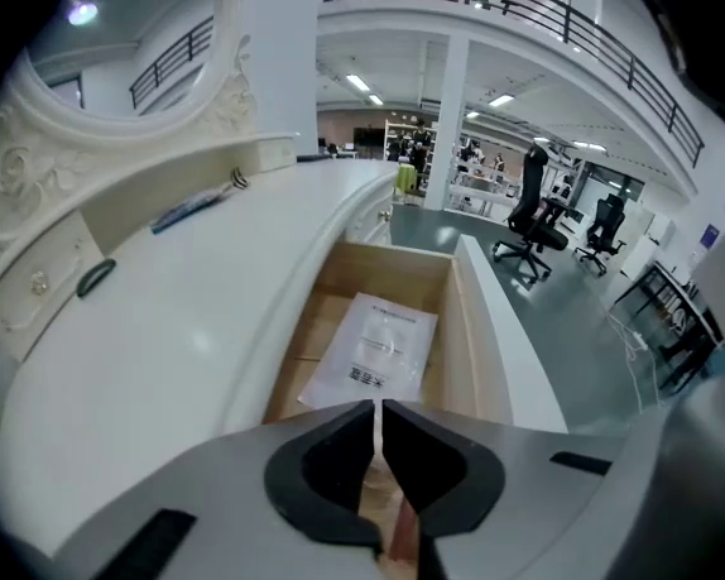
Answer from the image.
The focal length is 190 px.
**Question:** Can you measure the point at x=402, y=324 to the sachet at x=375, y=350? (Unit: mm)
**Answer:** Best guess: 49 millimeters.

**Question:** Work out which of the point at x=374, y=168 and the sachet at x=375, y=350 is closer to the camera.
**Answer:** The sachet at x=375, y=350, it seems.

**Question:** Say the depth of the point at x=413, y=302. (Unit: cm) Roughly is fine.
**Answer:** About 25 centimeters.

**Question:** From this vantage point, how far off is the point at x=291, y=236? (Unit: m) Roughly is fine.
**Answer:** The depth is 0.13 meters.

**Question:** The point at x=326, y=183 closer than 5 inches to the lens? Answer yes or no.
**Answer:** No.

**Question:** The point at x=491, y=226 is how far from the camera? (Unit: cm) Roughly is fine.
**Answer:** The camera is 233 centimeters from the point at x=491, y=226.

